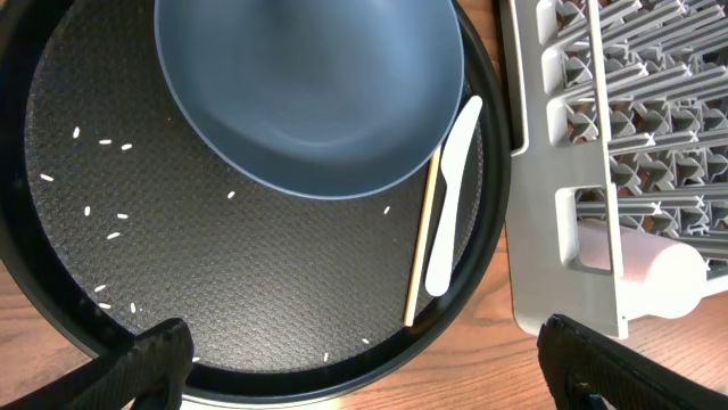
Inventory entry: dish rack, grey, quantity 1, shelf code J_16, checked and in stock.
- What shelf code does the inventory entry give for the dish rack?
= J_16
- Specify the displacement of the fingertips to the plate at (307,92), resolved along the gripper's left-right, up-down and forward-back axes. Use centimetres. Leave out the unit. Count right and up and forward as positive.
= -4.5, 2.5, 21.8
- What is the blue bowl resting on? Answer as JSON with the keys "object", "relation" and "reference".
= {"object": "blue bowl", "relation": "on", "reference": "round black tray"}
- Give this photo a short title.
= Blue bowl, white knife and scattered grains
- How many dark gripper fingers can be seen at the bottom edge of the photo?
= Two
